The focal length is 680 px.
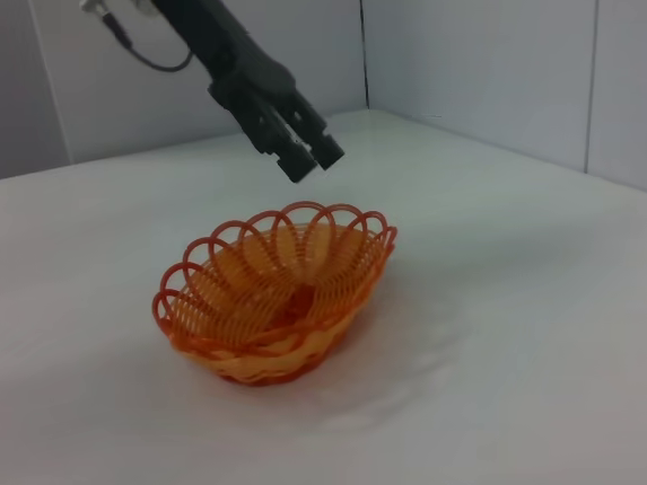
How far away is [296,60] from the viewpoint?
870 mm

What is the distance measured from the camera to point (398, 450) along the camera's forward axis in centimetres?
29.6

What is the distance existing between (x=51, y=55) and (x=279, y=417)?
59.0cm

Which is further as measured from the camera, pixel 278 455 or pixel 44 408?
pixel 44 408

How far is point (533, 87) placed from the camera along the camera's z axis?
0.631m

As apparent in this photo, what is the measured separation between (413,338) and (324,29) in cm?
59.4

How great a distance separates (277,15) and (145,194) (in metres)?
0.313

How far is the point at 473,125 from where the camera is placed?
0.732m

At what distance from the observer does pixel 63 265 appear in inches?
20.45

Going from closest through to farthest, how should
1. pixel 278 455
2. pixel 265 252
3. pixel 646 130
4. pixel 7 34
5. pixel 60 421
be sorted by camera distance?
pixel 278 455
pixel 60 421
pixel 265 252
pixel 646 130
pixel 7 34

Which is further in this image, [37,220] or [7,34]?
[7,34]

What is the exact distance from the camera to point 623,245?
46.2 centimetres

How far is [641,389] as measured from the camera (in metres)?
0.318

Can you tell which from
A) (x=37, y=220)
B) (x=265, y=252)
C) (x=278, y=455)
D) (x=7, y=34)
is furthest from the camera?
(x=7, y=34)

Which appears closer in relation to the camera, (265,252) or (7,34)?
(265,252)

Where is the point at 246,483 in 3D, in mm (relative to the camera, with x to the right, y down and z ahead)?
(-32, 100, 287)

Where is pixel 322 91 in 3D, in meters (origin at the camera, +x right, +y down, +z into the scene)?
(-0.001, -0.199, 0.900)

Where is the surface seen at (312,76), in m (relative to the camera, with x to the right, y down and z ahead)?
(-0.015, -0.217, 0.887)

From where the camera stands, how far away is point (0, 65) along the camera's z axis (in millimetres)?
786

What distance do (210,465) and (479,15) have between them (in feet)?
1.753

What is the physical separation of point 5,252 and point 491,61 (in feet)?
1.561

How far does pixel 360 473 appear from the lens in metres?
0.285

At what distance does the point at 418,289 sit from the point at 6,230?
379mm
